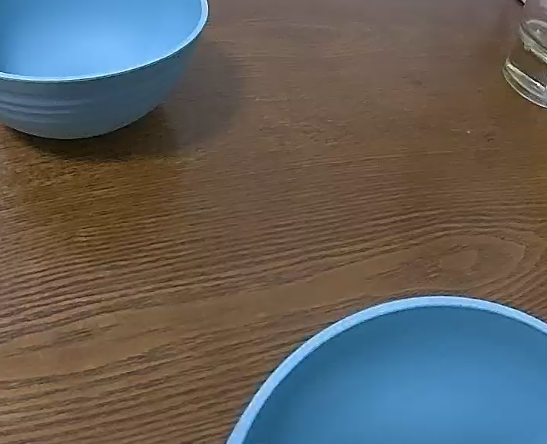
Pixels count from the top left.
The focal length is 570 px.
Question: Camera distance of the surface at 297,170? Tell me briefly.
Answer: Maybe 34.3 centimetres.

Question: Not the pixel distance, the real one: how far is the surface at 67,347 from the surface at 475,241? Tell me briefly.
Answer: Close to 24.2 centimetres.

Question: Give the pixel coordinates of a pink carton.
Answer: I can't find the pink carton in this picture.

